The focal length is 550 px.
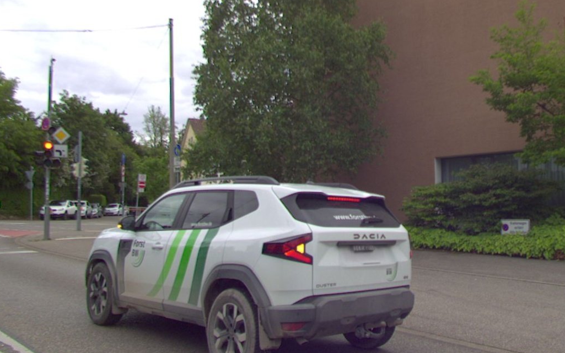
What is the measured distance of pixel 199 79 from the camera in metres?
17.9

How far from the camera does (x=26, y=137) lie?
147 ft

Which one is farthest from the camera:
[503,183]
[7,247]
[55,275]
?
[7,247]

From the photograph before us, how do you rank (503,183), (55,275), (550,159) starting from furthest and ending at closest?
(503,183) → (550,159) → (55,275)

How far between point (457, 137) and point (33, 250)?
13.0m

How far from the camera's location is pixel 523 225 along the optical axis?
42.7 ft

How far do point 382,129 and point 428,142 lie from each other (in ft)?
6.31

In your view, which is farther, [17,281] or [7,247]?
[7,247]

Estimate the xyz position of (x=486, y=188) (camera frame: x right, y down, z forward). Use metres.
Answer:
(5.53, 0.33, 14.29)

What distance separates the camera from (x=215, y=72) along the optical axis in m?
16.9

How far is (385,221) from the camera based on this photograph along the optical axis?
3.93 metres

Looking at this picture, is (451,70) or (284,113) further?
(451,70)

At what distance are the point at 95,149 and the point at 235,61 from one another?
44.2m

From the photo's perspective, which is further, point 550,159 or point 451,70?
point 451,70

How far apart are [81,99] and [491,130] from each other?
1841 inches

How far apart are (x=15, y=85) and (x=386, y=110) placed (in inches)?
1402

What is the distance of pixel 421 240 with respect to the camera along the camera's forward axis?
3977mm

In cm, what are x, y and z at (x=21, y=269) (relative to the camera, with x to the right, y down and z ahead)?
(-520, 182, 1202)

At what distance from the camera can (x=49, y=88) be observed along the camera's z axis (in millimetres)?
19764

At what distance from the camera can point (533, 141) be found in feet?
41.4

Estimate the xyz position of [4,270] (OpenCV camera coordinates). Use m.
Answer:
(-5.43, 1.81, 11.81)

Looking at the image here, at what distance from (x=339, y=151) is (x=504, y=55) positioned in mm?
5842

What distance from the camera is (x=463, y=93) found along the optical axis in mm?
17210
